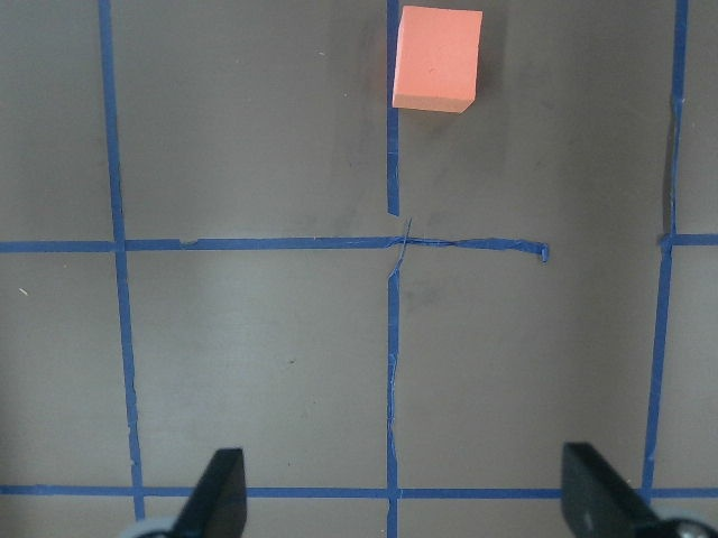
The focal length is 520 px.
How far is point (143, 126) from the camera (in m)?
0.45
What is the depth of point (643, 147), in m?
0.44
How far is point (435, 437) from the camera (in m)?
0.49
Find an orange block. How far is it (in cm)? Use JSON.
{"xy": [438, 47], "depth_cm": 38.0}
